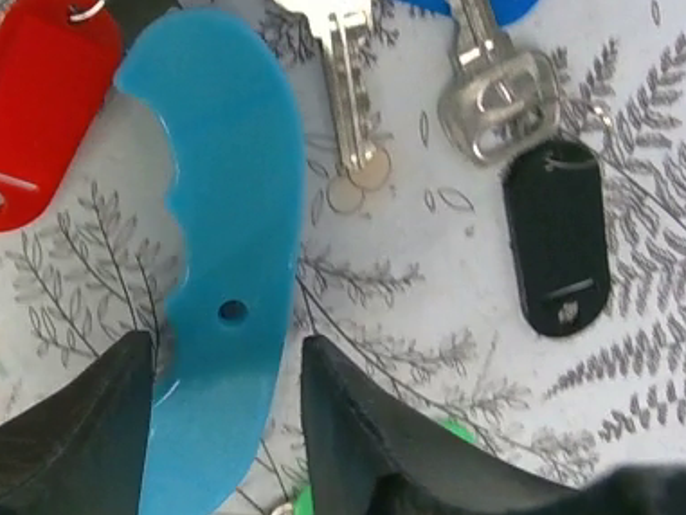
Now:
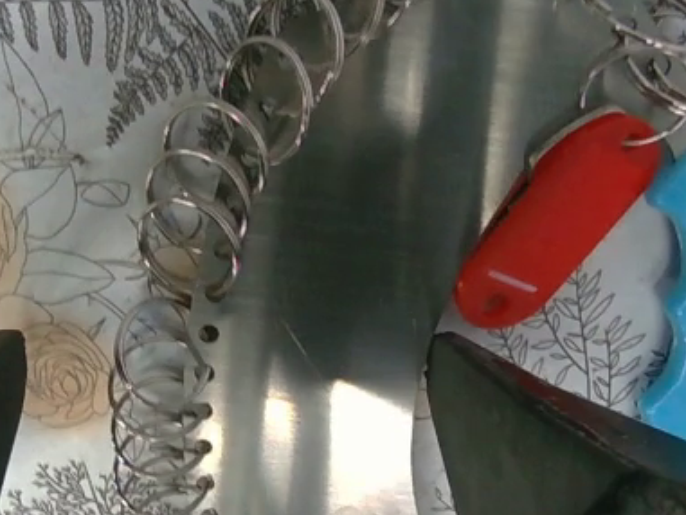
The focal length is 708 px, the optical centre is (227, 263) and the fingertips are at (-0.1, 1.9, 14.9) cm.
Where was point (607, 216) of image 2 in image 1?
[85, 103]
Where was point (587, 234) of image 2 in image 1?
[70, 124]
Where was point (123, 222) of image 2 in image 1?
out of view
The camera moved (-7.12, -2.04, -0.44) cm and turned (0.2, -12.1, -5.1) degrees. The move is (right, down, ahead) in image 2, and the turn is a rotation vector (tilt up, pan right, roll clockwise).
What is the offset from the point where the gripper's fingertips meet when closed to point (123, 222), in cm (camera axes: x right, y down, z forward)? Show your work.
Match in image 1: out of view, so can't triangulate
Depth ≈ 14.5 cm
Right of the camera = (x - centre x) * depth / focal length = (123 - 227) * 14.5 / 708 = -2.1 cm
Down from the camera = (y - centre y) * depth / focal length = (222 - 263) * 14.5 / 708 = -0.8 cm
From the fingertips = (right, down, depth) - fingertips = (-2.1, -0.8, 14.5) - (-0.1, 1.9, 14.9) = (-2.0, -2.7, -0.4) cm
Is that point where the fingertips would close? no
